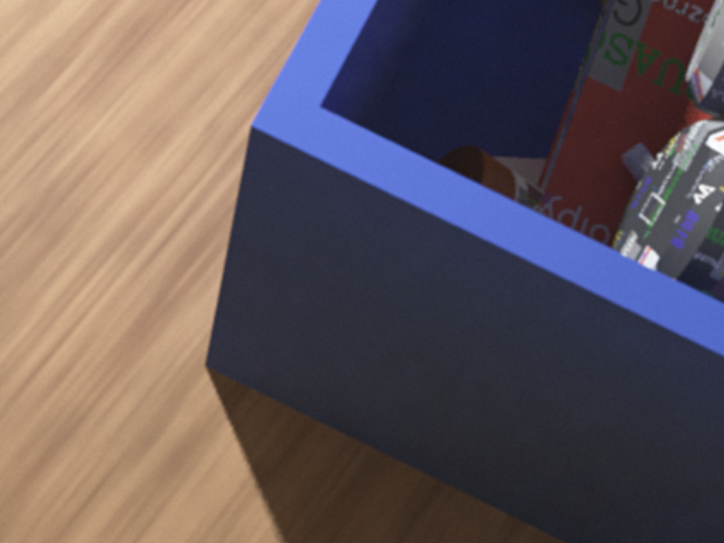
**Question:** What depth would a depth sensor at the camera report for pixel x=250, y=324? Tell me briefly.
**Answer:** From the lens, pixel x=250, y=324 is about 20.6 inches away.

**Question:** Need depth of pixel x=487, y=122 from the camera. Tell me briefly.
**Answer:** In camera coordinates, pixel x=487, y=122 has a depth of 25.3 inches.

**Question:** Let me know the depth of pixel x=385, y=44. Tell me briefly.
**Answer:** The depth of pixel x=385, y=44 is 20.2 inches.

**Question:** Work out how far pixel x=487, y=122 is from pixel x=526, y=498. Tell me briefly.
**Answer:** The estimated distance from pixel x=526, y=498 to pixel x=487, y=122 is 6.8 inches.

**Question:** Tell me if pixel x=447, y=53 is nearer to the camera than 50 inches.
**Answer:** Yes.

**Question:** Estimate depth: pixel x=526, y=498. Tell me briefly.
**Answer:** From the lens, pixel x=526, y=498 is about 22.0 inches away.

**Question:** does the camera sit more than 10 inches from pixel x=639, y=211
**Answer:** Yes.

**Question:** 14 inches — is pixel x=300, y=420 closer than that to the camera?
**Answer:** No.

